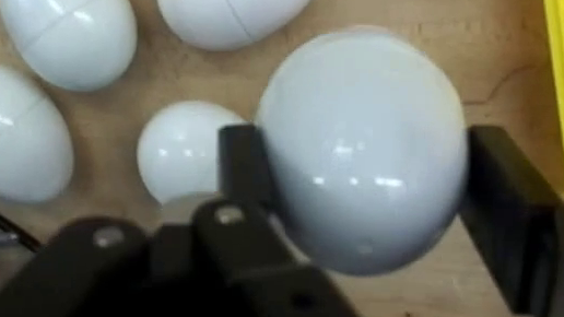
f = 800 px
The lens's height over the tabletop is 30cm.
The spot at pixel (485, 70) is 0cm above the tabletop.
